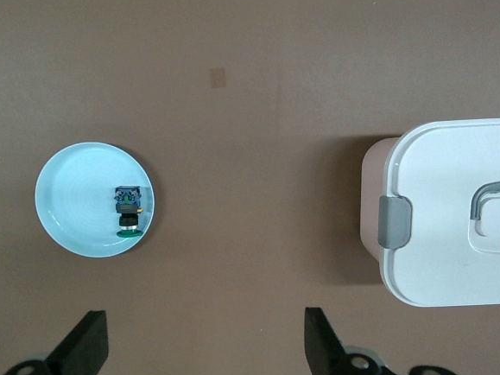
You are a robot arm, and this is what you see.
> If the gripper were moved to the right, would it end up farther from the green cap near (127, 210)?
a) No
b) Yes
b
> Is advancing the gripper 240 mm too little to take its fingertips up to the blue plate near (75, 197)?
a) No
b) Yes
b
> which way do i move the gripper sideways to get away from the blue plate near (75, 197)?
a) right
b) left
a
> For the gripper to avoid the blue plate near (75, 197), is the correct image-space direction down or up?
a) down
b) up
a
